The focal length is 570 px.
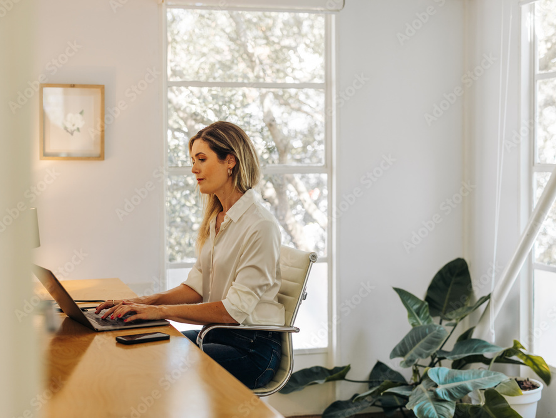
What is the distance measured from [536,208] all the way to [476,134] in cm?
90

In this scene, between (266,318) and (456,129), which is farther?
(456,129)

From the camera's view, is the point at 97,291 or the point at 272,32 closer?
the point at 97,291

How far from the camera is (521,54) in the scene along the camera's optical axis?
3.19m

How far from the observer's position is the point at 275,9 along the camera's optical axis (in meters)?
3.40

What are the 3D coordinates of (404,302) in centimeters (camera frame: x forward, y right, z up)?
(332, 73, -54)

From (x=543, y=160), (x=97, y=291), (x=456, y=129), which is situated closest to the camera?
(x=97, y=291)

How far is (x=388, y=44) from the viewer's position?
3581mm

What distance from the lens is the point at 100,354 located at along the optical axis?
141cm

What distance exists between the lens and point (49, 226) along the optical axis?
3155 mm

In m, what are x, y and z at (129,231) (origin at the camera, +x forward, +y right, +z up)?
(3.27, -0.84, -0.13)

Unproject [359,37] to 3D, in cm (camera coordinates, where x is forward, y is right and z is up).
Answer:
(353, 51, 105)

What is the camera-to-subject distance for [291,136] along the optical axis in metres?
3.56

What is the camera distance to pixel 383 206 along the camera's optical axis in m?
3.61

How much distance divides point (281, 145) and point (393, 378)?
1577 millimetres

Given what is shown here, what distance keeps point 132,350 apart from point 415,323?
7.04ft

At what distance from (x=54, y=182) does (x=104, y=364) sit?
6.84 feet

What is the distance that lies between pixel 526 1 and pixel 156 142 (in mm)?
2217

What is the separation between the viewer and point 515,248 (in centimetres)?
316

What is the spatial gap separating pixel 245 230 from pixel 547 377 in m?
1.96

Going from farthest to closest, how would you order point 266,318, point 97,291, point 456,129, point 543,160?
point 456,129, point 543,160, point 97,291, point 266,318

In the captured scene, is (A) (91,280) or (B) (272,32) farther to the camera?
(B) (272,32)

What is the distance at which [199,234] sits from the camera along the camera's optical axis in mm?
2376
